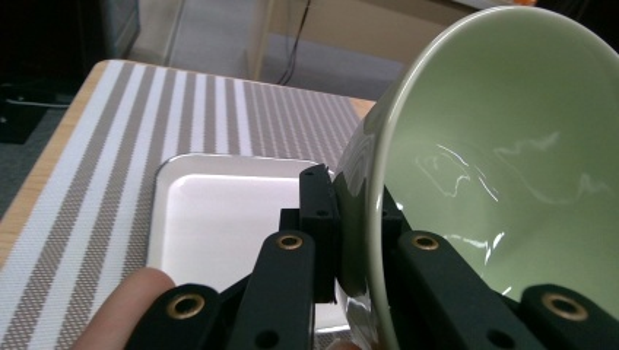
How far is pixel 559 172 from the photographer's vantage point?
0.158 m

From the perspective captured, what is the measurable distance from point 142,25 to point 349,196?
218.9 centimetres

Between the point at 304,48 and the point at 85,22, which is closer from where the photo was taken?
the point at 85,22

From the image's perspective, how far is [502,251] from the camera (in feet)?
0.542

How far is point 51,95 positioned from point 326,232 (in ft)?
4.924

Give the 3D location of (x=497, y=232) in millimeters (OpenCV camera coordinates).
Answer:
(99, 30, 167)

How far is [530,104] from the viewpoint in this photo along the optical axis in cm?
15.0

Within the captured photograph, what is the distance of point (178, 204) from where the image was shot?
0.784ft

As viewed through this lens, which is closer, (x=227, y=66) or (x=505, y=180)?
(x=505, y=180)

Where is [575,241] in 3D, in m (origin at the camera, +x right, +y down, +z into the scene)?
(0.128, 0.032, 0.151)

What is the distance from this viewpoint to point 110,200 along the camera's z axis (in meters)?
0.226

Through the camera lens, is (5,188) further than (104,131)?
Yes

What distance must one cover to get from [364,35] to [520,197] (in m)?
1.513

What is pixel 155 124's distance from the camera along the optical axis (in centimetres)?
29.8

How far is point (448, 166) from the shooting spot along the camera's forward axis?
0.166m

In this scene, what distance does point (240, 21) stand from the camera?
2.313m

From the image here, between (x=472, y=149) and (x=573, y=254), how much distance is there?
0.221 ft

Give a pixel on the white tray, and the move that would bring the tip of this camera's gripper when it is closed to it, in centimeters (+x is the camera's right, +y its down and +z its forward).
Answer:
[221,212], offset (-7.8, 2.1, 13.2)
